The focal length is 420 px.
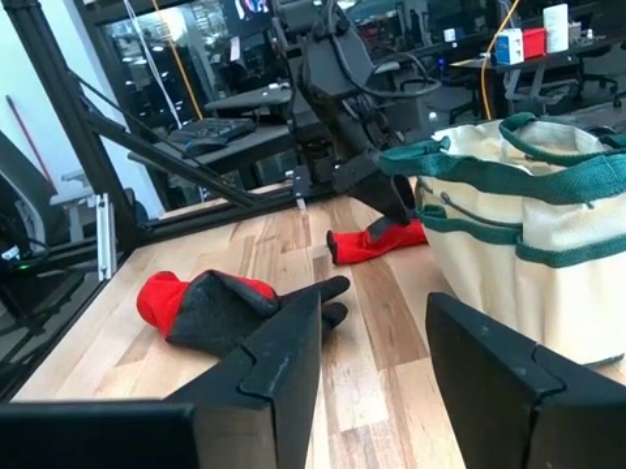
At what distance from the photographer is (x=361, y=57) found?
15.55 inches

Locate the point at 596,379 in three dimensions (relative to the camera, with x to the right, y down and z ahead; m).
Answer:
(0.042, 0.022, 0.060)

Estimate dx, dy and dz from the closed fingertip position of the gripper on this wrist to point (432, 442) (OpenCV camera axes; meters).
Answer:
(0.058, 0.112, 0.151)

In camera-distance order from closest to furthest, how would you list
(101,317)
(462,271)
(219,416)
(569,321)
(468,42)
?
(219,416) → (569,321) → (462,271) → (101,317) → (468,42)

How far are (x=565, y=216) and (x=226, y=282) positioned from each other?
0.32 meters

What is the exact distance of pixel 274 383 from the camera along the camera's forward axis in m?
0.06

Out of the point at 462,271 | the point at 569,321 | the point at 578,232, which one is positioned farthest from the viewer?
the point at 462,271

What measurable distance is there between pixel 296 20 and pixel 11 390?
18.94 inches

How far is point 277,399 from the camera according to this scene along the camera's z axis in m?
0.06

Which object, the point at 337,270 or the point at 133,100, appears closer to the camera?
the point at 337,270

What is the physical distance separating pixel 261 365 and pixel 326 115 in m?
0.41

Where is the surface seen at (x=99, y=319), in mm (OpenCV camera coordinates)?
(-266, 107, 540)

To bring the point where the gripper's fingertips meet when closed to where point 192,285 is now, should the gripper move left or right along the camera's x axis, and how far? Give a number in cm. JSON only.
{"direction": "left", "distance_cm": 14.5}

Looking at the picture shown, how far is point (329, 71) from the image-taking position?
388 millimetres

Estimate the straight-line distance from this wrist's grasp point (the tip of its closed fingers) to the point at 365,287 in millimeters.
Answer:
341

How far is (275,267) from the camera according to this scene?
54.4cm

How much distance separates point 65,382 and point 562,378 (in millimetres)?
486

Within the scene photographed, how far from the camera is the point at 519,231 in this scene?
24.0 cm

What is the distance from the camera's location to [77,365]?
456 mm

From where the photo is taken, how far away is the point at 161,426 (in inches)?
1.41

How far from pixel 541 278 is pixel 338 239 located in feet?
0.97

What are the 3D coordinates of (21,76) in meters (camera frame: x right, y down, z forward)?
(-1.519, -0.827, 2.276)

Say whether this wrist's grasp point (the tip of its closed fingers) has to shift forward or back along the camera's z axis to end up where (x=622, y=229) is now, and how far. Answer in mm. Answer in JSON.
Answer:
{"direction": "forward", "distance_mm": 105}

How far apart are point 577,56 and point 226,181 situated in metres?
2.25

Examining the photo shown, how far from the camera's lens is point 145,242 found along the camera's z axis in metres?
0.76

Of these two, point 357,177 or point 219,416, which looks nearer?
point 219,416

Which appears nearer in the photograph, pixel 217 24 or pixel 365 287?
pixel 365 287
